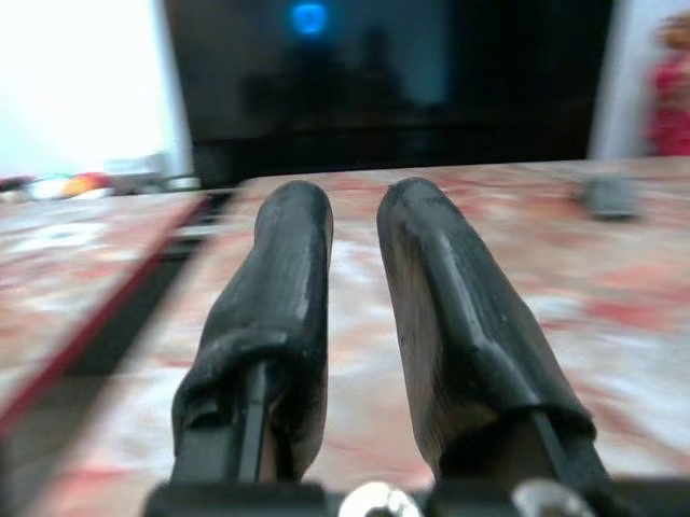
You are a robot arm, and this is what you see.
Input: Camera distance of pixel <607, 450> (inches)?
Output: Its depth is about 10.5 in.
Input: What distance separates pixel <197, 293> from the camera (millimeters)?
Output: Looks like 465 mm.
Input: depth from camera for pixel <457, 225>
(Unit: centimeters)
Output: Around 7.6 cm.
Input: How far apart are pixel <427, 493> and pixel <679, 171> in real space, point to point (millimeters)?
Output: It comes to 1159 mm.
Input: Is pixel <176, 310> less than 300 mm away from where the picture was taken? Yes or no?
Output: no
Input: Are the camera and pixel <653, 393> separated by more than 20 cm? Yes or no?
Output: yes
